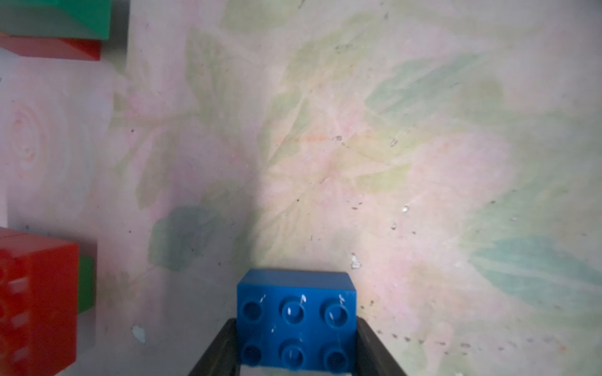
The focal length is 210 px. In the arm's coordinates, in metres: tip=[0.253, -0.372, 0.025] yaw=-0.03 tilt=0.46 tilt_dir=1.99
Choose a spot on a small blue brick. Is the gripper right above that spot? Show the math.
Small blue brick: pixel (295, 319)
Spot straight below the gripper: (294, 320)
Error right in the image ≈ 0.004 m
Error up in the image ≈ 0.009 m
Image right, in the arm's axes = (cos(yaw), sin(yaw)) = (cos(-0.03), sin(-0.03)) = (1.000, -0.030)
Image up, in the arm's axes = (-sin(yaw), cos(yaw)) = (0.030, 1.000)
Move = error right × image right + error up × image up = 0.004 × (1.000, -0.030) + 0.009 × (0.030, 1.000) = (0.004, 0.009) m
Goal = tip + move = (0.253, -0.372) + (0.004, 0.009) = (0.257, -0.363) m
Distance to move = √(0.004² + 0.009²) = 0.010 m
Lined up (within 0.02 m)? 0.010 < 0.02, so yes
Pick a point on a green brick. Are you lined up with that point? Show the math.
Green brick: pixel (86, 261)
Spot straight below the gripper: (294, 320)
Error right in the image ≈ -0.126 m
Error up in the image ≈ 0.016 m
Image right, in the arm's axes = (cos(yaw), sin(yaw)) = (cos(-0.03), sin(-0.03)) = (1.000, -0.030)
Image up, in the arm's axes = (-sin(yaw), cos(yaw)) = (0.030, 1.000)
Move = error right × image right + error up × image up = -0.126 × (1.000, -0.030) + 0.016 × (0.030, 1.000) = (-0.126, 0.020) m
Goal = tip + move = (0.253, -0.372) + (-0.126, 0.020) = (0.127, -0.352) m
Distance to move = √((-0.126)² + 0.020²) = 0.128 m
Lined up (within 0.02 m)? 0.128 ≥ 0.02, so no
